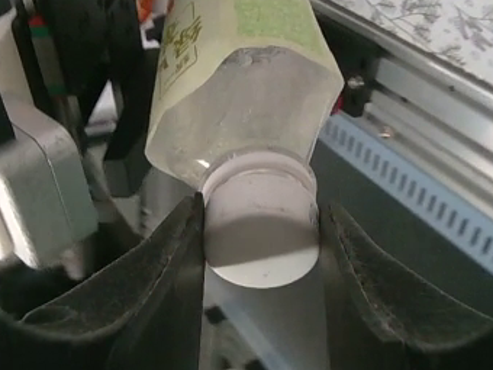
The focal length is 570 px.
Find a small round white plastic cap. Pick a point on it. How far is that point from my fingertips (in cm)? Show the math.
Where the fingertips would meet: at (264, 209), depth ~ 14.9 cm
Small round white plastic cap: at (260, 195), depth ~ 14.4 cm
Forward = object depth - fingertip depth = 14.4 - 14.9 = -0.5 cm
Right of the fingertips ~ -0.1 cm
Down from the fingertips ~ -0.4 cm
Distance = sqrt(forward**2 + right**2 + down**2) = sqrt((-0.5)**2 + (-0.1)**2 + (-0.4)**2) = 0.6 cm
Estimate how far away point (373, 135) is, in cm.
50.8
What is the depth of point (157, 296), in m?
0.083
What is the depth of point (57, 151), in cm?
16.0
